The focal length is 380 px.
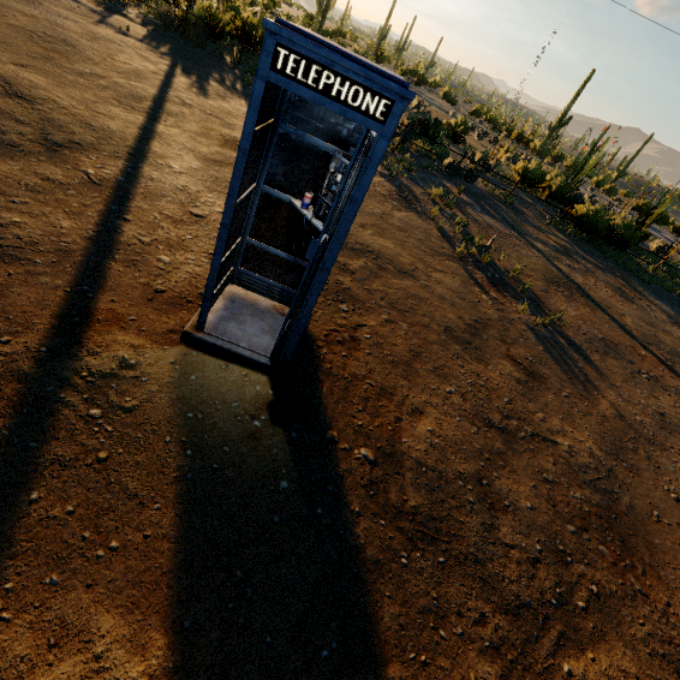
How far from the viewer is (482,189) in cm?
1754

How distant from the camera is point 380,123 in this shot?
8.49ft

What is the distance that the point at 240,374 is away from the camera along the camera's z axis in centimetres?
376

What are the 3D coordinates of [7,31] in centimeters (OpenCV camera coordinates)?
(-716, -663, 795)

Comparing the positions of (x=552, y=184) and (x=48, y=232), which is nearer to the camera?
(x=48, y=232)

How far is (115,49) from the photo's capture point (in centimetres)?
1020

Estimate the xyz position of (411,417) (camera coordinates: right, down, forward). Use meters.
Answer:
(0.79, 0.87, 4.34)

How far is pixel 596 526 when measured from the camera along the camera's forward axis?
430 centimetres

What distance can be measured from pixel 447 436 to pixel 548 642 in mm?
1836

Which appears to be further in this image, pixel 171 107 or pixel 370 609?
pixel 171 107

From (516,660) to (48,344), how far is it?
4.40 m

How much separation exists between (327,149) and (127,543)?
3.51 metres

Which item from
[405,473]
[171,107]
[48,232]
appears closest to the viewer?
[405,473]

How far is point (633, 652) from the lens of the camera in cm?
335

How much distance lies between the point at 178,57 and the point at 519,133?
220ft

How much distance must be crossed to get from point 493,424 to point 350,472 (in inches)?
90.9

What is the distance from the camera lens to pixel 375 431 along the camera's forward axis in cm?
394

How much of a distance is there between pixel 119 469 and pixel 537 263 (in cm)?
1215

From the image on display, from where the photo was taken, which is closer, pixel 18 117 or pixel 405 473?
pixel 405 473

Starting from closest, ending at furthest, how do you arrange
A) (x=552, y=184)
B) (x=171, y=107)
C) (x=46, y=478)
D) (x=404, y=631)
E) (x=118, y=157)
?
1. (x=46, y=478)
2. (x=404, y=631)
3. (x=118, y=157)
4. (x=171, y=107)
5. (x=552, y=184)

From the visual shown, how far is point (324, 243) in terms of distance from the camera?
341 centimetres

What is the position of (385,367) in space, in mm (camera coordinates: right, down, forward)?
(557, 338, 4857)

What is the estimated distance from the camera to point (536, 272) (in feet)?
36.3
